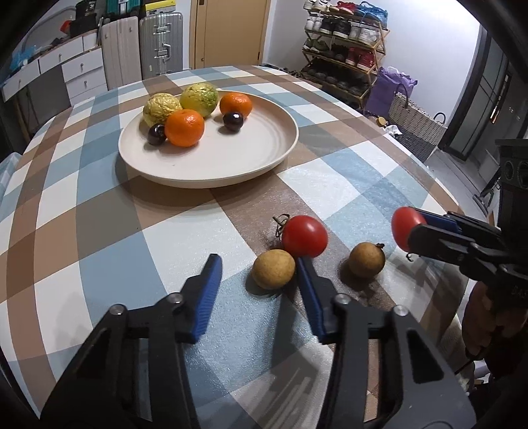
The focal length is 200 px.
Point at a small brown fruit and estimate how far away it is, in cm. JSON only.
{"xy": [274, 268], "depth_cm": 11.1}
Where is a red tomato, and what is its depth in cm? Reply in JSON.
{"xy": [305, 237], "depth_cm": 12.1}
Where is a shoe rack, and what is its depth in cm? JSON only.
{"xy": [378, 54], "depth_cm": 101.6}
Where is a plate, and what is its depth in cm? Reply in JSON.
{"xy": [224, 158], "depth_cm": 19.8}
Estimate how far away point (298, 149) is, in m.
0.23
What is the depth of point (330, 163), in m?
0.22
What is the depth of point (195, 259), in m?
0.13
